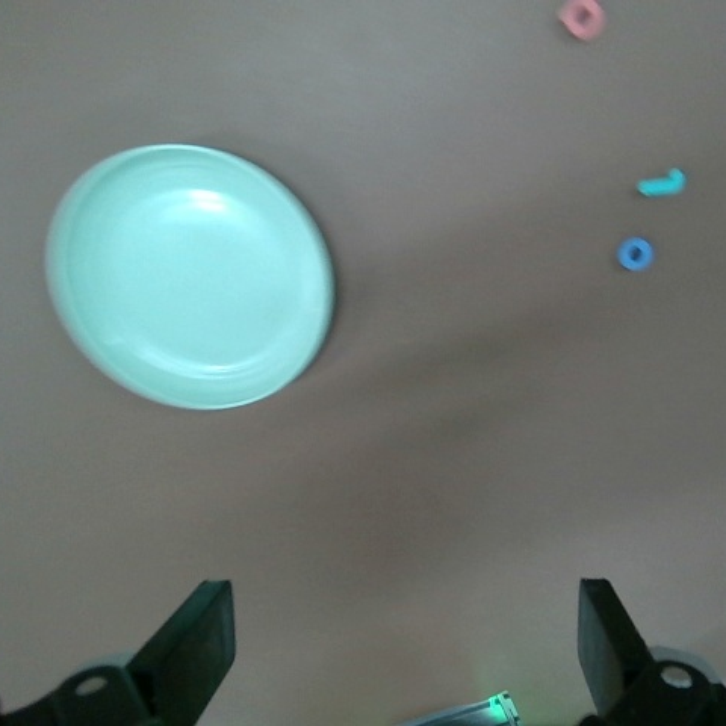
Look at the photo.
Depth-wise, along the approach, the plate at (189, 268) lies in front of the fingers by 11.5 in.
To line the gripper up with the plate, it needs to move 7.3 in left.
Judging by the wrist camera, the tool tip reaches alignment with the plate by moving up.
